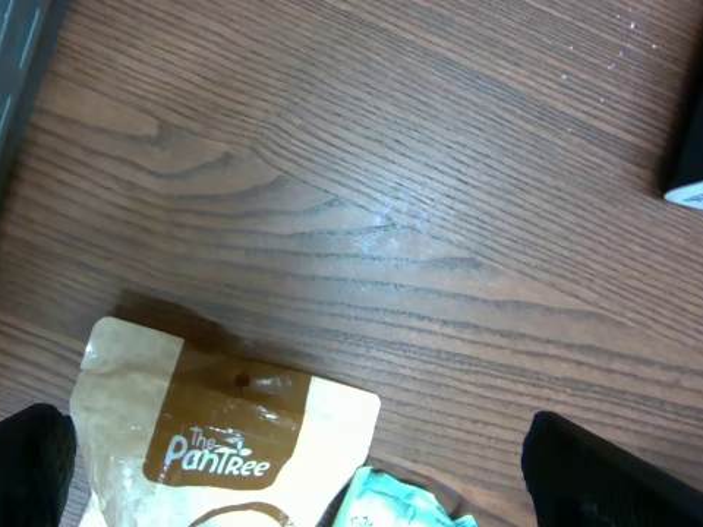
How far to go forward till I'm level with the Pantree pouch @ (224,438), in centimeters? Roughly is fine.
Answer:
10 cm in the pointing direction.
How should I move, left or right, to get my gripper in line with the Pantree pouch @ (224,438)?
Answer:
For the Pantree pouch @ (224,438), it's left.
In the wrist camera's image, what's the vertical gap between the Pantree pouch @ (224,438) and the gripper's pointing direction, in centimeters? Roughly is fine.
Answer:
That's 10 cm down, gripper frame.
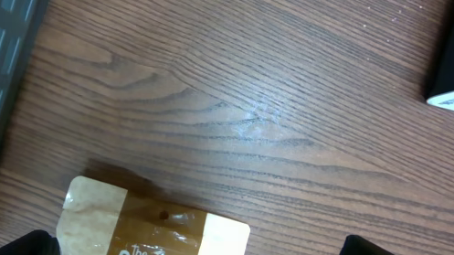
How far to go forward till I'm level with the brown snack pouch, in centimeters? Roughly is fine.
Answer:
10 cm in the pointing direction.
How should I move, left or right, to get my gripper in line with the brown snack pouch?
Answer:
For the brown snack pouch, it's left.
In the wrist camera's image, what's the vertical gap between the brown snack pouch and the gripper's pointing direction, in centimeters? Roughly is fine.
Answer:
That's 10 cm down, gripper frame.
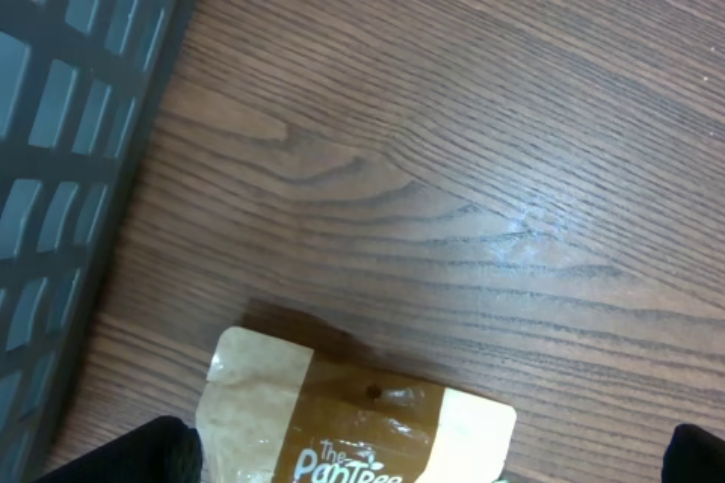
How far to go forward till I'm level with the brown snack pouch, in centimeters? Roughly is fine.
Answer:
10 cm in the pointing direction.
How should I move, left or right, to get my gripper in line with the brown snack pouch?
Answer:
For the brown snack pouch, it's left.
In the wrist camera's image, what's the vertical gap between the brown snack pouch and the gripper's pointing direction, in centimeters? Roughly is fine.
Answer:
That's 10 cm down, gripper frame.
